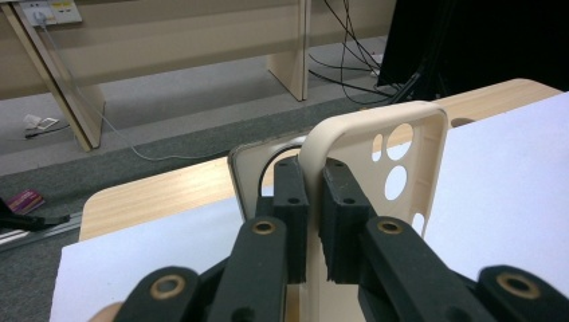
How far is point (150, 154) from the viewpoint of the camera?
1481 millimetres

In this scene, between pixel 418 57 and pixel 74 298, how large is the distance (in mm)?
1549

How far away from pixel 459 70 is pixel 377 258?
1516mm

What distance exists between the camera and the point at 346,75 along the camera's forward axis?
6.726ft

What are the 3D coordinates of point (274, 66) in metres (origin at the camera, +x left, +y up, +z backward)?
(0.066, 0.658, -2.017)

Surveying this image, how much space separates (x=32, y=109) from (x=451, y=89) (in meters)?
2.45

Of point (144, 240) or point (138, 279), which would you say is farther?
point (144, 240)

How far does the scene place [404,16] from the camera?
1.29m

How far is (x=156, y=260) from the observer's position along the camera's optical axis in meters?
0.27

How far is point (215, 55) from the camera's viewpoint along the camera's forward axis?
147.1 cm

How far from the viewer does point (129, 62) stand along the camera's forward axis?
4.432 ft

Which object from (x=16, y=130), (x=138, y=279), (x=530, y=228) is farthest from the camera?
(x=16, y=130)

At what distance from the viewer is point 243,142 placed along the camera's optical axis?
1.53m

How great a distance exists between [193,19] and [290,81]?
69.4cm

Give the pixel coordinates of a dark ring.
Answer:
[269, 157]

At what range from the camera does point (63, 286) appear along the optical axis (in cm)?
24.9

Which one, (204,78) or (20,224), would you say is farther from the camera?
(204,78)

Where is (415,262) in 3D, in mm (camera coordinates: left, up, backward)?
(-27, -20, -59)
